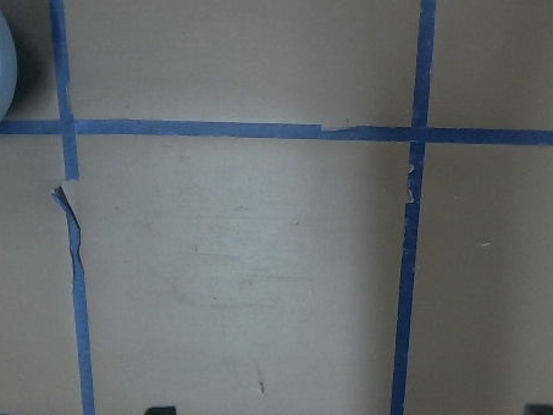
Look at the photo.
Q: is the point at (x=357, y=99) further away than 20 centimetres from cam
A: yes
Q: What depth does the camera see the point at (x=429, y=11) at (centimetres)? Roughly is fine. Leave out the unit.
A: 35
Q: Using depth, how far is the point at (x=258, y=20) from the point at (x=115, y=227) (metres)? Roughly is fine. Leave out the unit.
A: 0.18
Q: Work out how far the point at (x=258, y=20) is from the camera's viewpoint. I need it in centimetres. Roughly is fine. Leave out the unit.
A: 37
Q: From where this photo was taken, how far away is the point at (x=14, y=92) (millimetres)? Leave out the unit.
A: 399
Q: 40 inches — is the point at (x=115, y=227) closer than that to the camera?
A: yes
